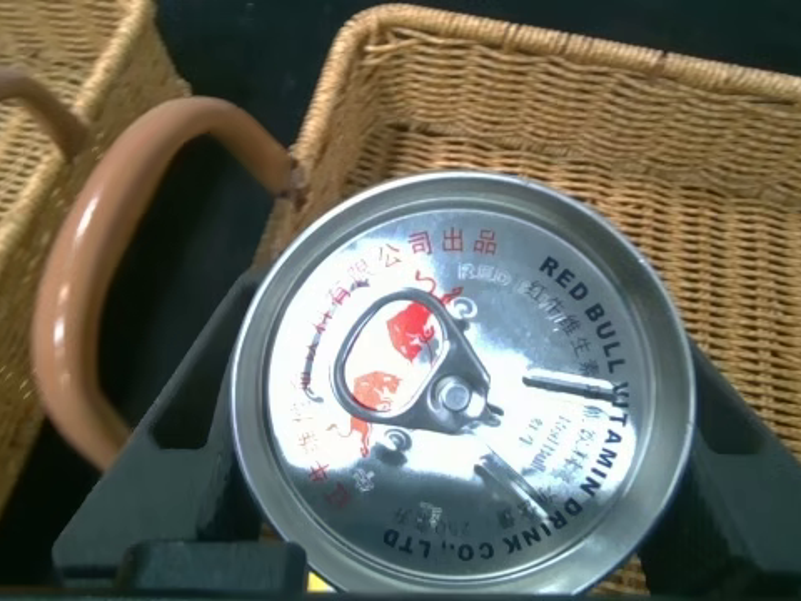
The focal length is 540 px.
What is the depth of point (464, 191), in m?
0.082
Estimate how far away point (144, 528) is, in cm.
6.8
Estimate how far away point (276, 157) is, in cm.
18.1
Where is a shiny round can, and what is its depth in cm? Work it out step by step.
Location: (461, 368)
Opposite edges: (231, 382), (693, 382)
Span in the image = 693 - 231 = 462 px
True span ≈ 6.7 cm
Depth = focal length × true span / span in the image = 540 × 6.7 / 462 = 7.8 cm
